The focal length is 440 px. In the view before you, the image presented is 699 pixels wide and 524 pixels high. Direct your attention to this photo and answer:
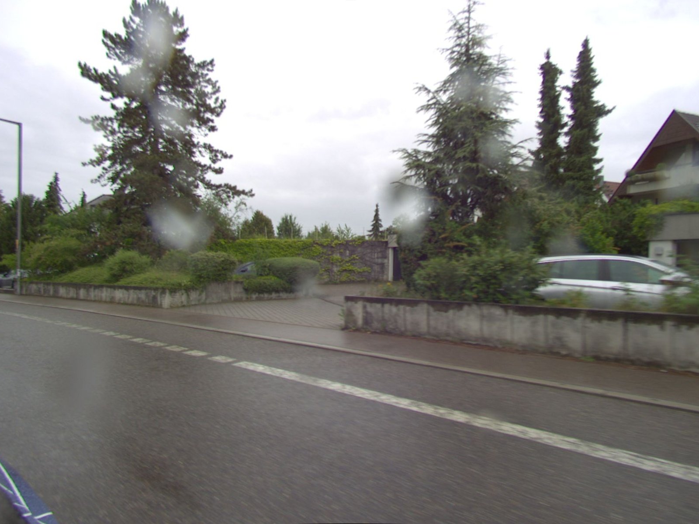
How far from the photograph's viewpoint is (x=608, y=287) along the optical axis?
7040 millimetres

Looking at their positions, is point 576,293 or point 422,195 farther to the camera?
point 422,195

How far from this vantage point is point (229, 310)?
510 inches

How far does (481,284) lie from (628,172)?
1055 inches

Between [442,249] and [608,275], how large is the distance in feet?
24.1

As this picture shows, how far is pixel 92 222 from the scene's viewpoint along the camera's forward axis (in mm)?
23301

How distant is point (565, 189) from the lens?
24.6m

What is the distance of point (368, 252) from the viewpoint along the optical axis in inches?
1076

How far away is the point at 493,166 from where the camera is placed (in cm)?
1398

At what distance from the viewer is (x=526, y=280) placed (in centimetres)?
690

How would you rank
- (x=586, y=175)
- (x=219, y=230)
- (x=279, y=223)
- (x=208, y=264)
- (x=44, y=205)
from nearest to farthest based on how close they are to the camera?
(x=208, y=264)
(x=219, y=230)
(x=586, y=175)
(x=44, y=205)
(x=279, y=223)

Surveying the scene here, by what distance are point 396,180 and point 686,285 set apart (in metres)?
11.5

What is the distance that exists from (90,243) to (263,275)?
8635 mm

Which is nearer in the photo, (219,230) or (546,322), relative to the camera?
(546,322)

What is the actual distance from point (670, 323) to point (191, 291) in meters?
12.7

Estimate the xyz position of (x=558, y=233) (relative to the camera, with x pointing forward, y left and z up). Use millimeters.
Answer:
(15449, -7431, 983)

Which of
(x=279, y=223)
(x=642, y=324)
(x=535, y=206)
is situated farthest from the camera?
(x=279, y=223)

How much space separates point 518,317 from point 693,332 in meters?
2.08

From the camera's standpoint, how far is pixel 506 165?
15851mm

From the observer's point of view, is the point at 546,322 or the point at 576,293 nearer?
the point at 546,322

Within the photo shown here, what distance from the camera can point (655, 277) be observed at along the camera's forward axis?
21.4ft

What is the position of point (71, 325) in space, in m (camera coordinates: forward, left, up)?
(10.82, 6.84, -1.53)

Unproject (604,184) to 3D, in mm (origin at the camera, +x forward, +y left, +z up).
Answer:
(24267, -14278, 4190)
